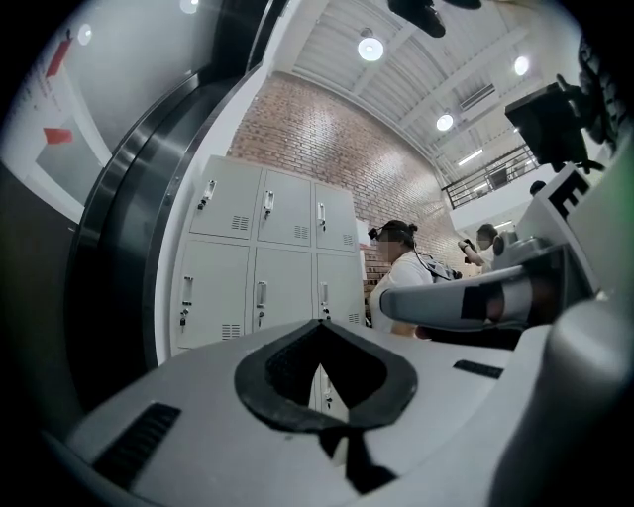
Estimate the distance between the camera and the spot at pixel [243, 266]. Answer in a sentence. In this image, the depth of the spot at pixel [243, 266] is roughly 56.3 cm.
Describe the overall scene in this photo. This is a wide fisheye view of an indoor space with a high ceiling, a block of lockers and a brick wall. People wearing gear on their heads are on the right among equipment, and part of a pale device with a black ring-shaped piece fills the foreground. A dark-framed glass panel is on the left.
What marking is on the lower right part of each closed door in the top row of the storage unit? Each one has a small set of horizontal vent slots.
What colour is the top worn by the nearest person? White
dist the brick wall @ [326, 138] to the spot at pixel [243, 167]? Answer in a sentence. Between the brick wall @ [326, 138] and the spot at pixel [243, 167], the distance is 162.2 cm.
